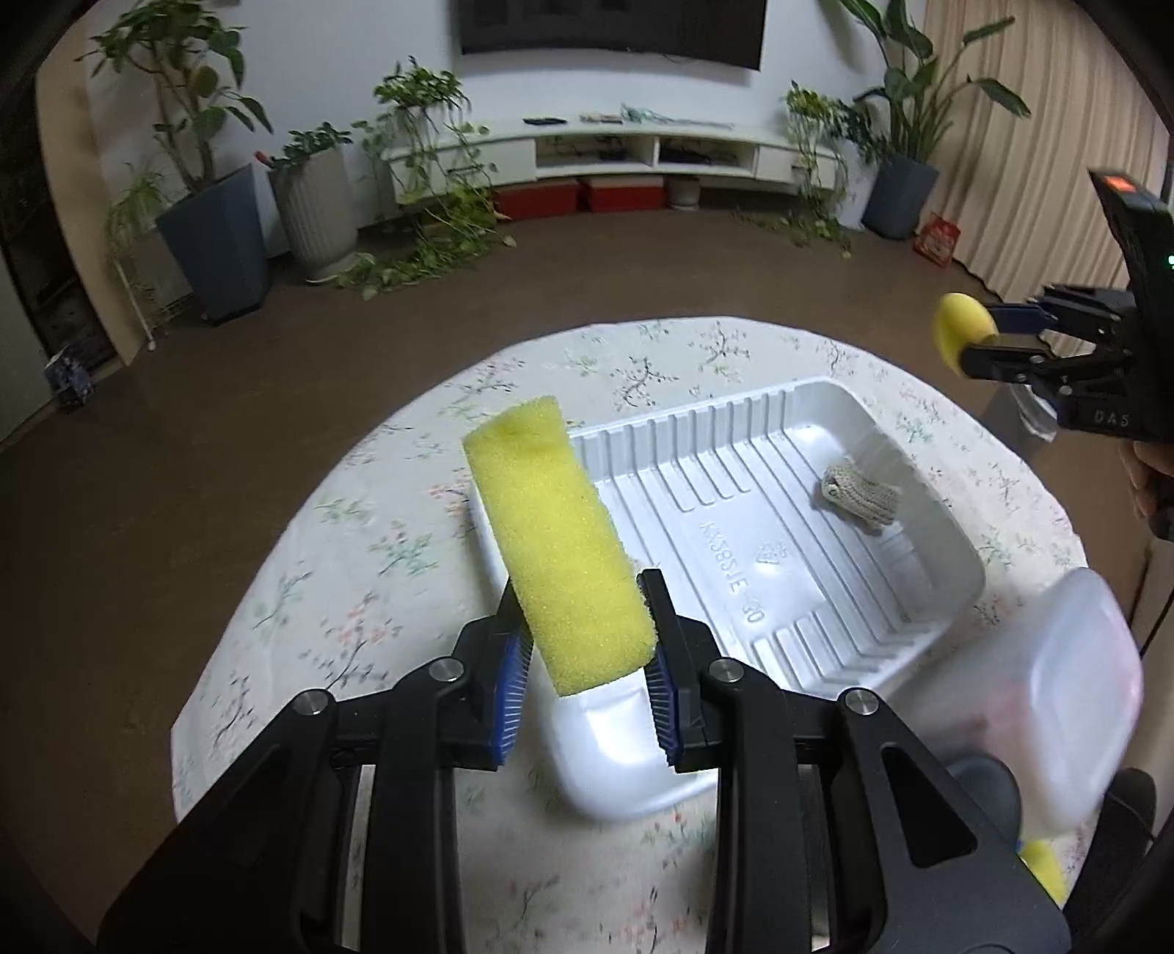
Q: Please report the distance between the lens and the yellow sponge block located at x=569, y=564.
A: 9.2 cm
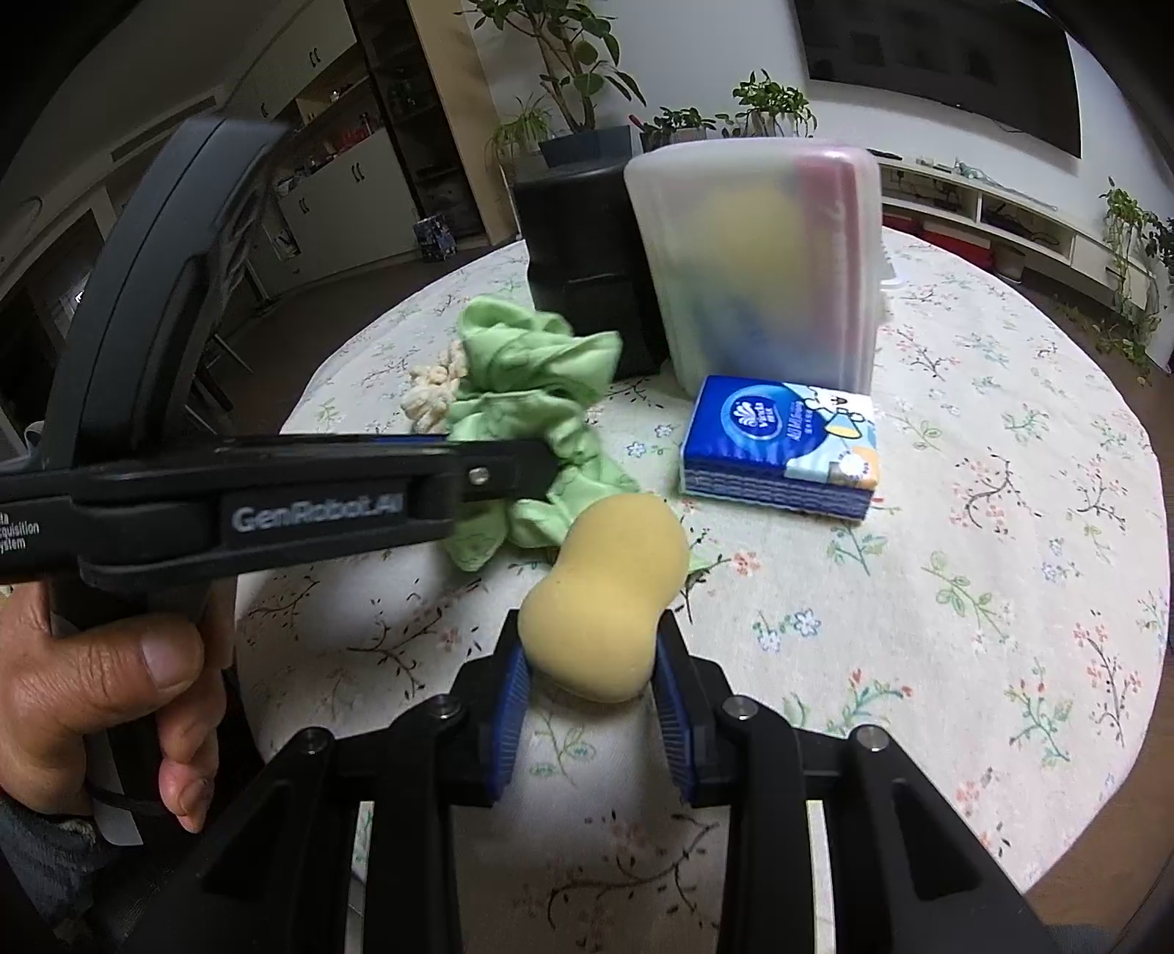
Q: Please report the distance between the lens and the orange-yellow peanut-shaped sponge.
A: 10.3 cm
